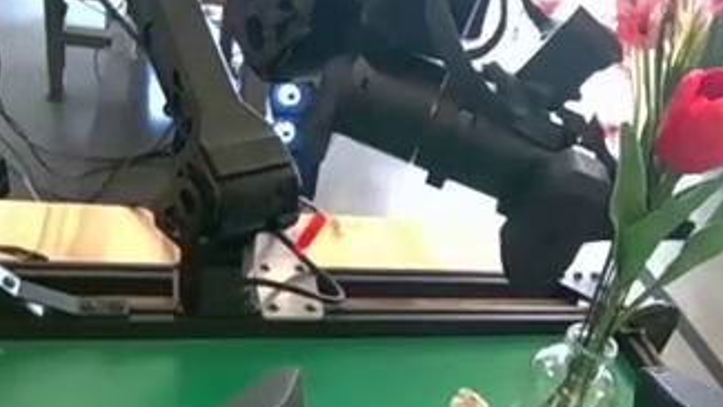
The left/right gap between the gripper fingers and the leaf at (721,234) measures 13.0 cm to the right.
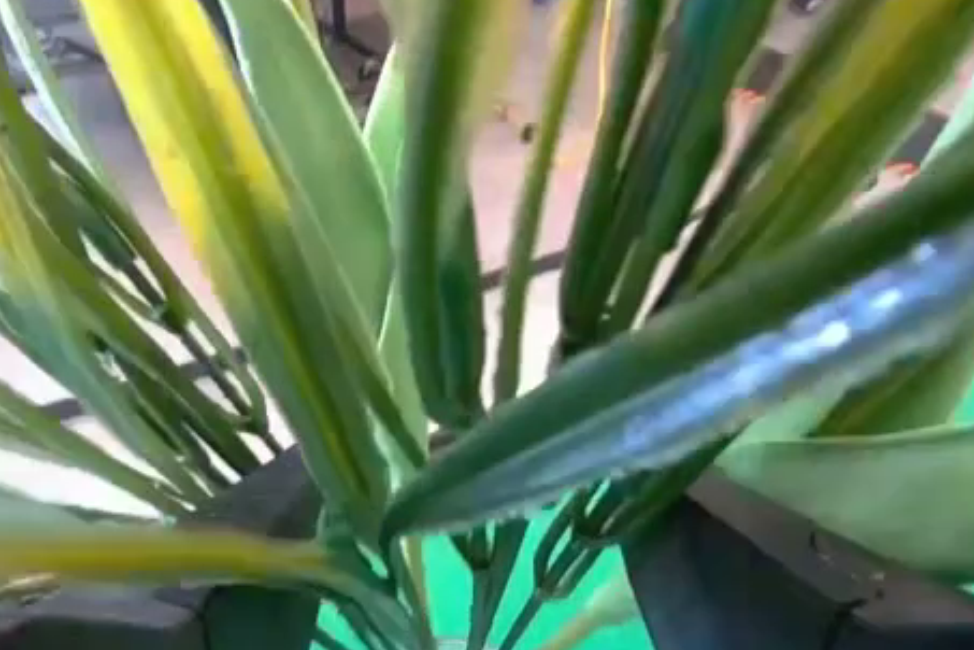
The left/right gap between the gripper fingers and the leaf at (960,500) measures 6.1 cm to the right.
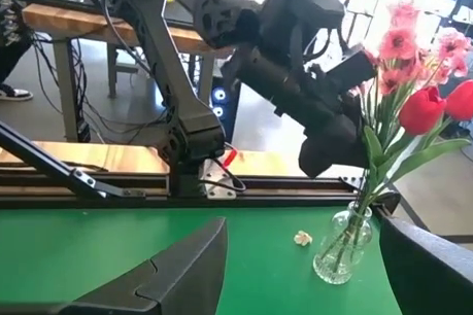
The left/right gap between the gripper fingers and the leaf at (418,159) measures 12.7 cm to the right.
